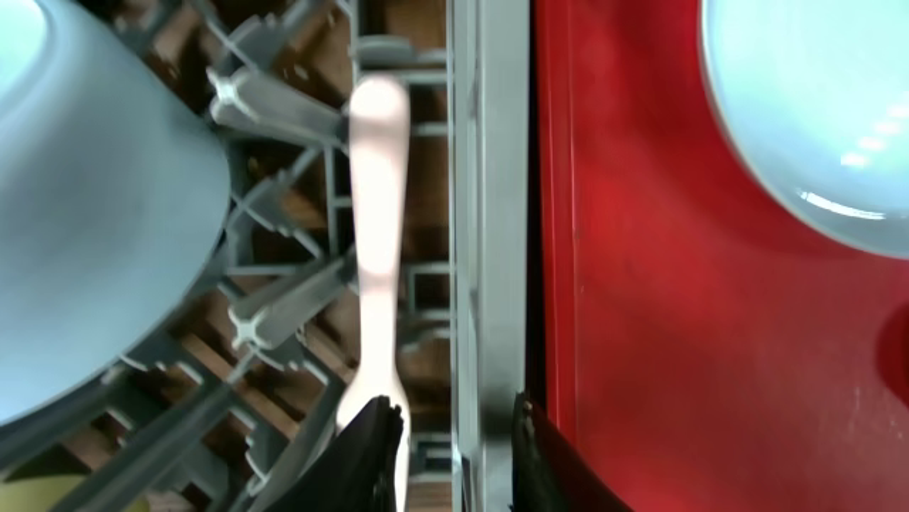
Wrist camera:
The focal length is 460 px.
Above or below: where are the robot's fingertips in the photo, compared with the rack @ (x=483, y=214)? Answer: The robot's fingertips appear below the rack @ (x=483, y=214) in the photo.
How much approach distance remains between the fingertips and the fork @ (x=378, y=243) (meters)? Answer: Around 0.077 m forward.
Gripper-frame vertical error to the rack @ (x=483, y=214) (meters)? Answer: Move 0.039 m up.
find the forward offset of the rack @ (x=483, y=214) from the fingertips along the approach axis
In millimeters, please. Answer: Around 16 mm to go.
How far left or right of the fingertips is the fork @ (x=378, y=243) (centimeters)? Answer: Close to 2.6 cm to the left.
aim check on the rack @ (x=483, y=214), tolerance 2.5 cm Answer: No.
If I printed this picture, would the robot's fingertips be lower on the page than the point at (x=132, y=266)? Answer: Yes.
